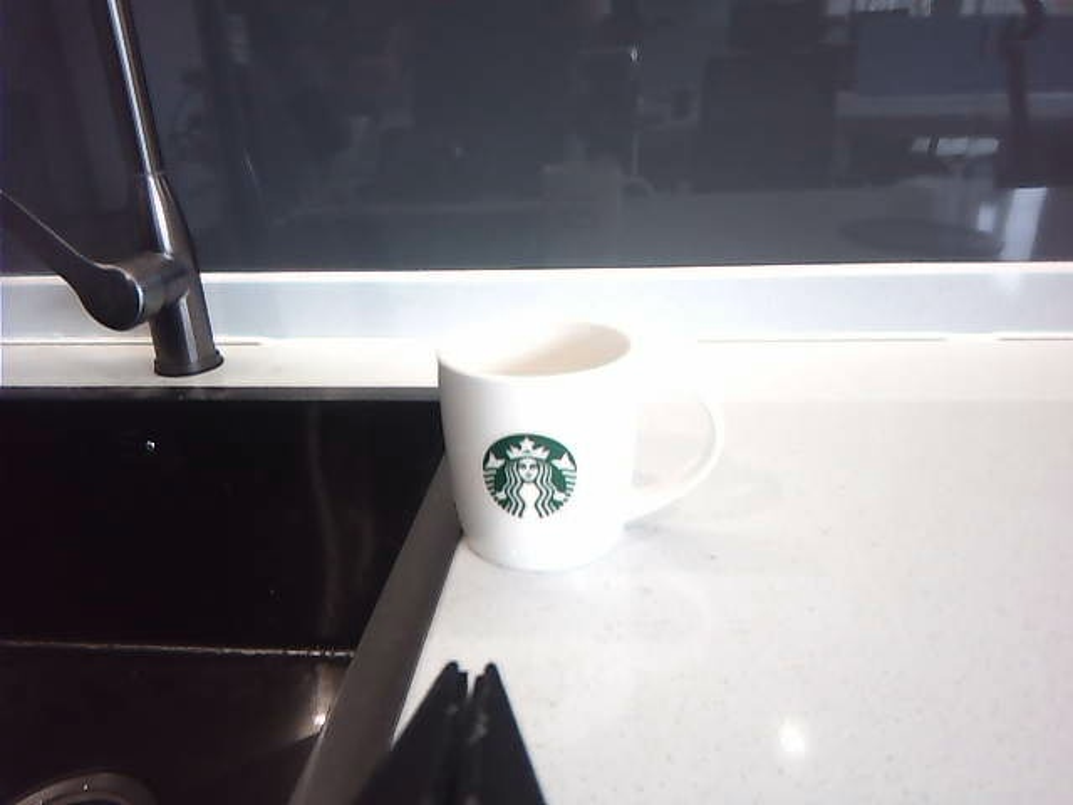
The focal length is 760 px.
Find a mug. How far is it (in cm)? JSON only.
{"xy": [542, 406], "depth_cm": 29.0}
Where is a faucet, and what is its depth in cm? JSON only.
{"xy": [155, 285], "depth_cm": 51.7}
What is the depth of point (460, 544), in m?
0.348
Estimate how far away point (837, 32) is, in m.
0.546
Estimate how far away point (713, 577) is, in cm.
31.9
